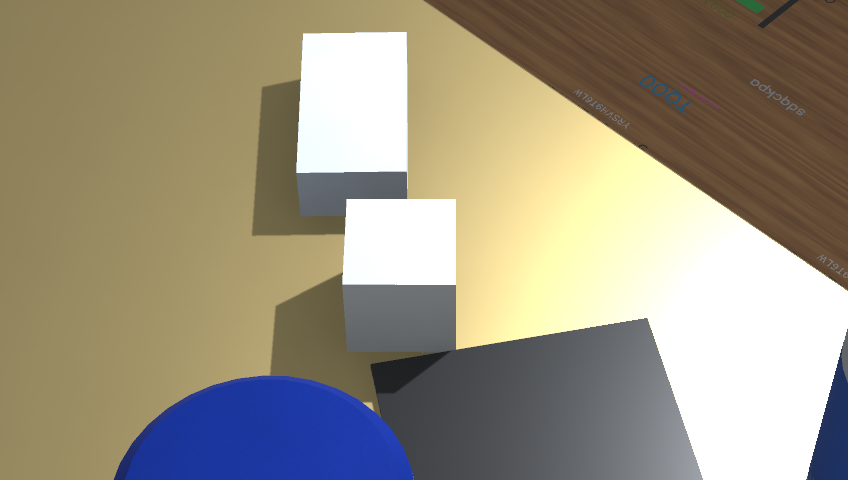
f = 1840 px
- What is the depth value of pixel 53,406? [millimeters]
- 589 millimetres
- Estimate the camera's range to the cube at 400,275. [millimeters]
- 576 millimetres
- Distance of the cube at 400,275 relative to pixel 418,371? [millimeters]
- 36 millimetres
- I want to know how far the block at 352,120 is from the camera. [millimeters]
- 636 millimetres
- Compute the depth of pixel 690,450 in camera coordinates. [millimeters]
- 572 millimetres
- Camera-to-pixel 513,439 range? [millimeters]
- 575 millimetres
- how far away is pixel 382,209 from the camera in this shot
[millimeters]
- 593 millimetres
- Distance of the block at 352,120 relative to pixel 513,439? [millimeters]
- 132 millimetres
